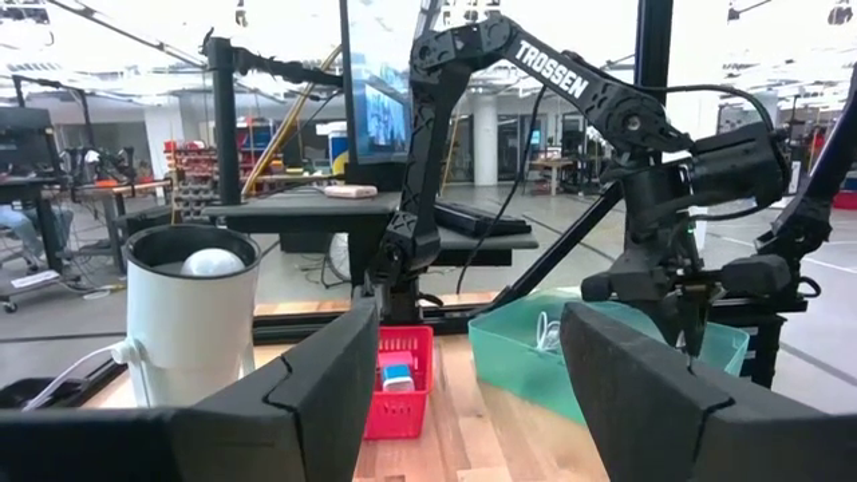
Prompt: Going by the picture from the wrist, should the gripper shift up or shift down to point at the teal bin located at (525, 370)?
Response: Down

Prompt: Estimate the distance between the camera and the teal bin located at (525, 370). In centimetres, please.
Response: 45.1cm

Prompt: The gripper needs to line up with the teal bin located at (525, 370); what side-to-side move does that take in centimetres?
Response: Right 8.6cm

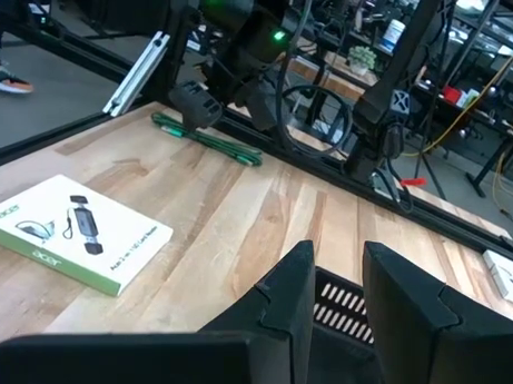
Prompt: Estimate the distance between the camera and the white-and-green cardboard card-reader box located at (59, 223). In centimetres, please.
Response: 28.7cm

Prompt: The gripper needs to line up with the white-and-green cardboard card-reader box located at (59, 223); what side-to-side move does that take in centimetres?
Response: Left 21.2cm

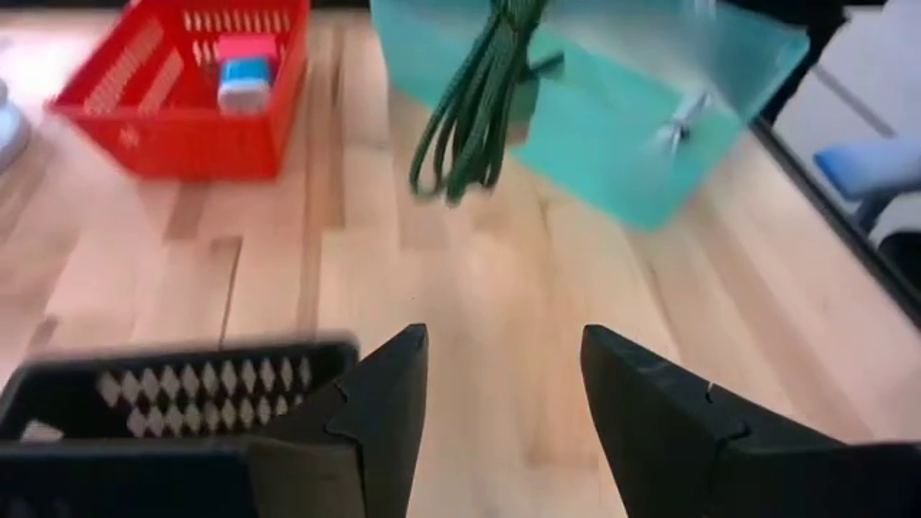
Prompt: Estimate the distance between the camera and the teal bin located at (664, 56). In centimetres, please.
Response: 37.8cm

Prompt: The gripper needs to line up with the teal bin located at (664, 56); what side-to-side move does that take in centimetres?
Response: Right 15.2cm

